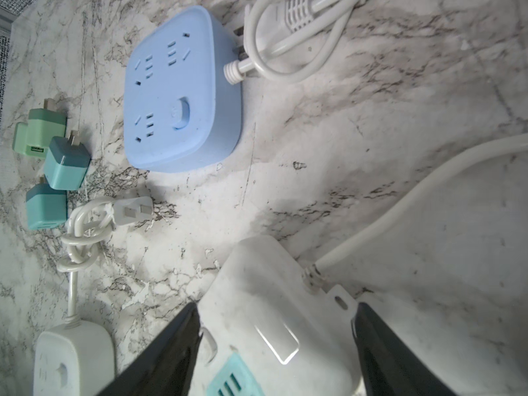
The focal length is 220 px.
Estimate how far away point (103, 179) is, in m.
0.24
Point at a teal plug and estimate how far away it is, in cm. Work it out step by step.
Pixel: (67, 162)
Endpoints: (60, 189), (75, 131)
Size in pixels = √((75 - 60)² + (189 - 131)²) = 60 px
Actual size ≈ 6.5 cm
Depth = focal length · actual size / size in pixels = 220 · 6.5 / 60 = 23.8 cm
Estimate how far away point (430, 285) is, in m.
0.10
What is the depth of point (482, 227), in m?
0.10
